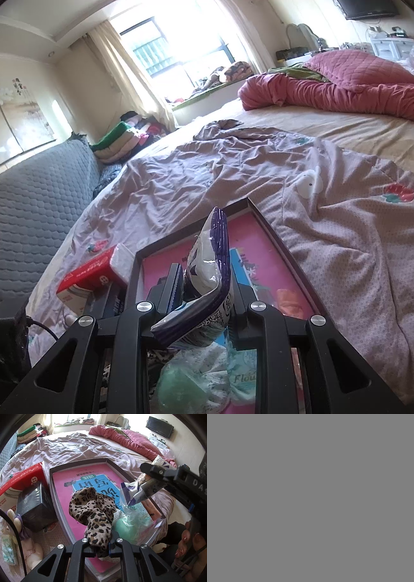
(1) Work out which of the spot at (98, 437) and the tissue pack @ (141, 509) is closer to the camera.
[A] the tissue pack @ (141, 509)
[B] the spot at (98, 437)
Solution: A
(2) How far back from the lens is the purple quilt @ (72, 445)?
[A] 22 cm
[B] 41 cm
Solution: B
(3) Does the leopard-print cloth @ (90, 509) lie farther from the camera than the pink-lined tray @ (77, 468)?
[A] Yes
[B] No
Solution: B
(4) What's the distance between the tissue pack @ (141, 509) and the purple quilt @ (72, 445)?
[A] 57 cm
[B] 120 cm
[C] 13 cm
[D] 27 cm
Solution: A
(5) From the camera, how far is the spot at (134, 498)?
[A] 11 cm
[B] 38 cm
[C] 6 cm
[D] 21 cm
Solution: A
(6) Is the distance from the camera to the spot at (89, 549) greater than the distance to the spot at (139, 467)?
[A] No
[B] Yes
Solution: A
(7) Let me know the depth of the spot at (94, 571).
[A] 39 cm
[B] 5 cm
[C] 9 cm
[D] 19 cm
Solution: C
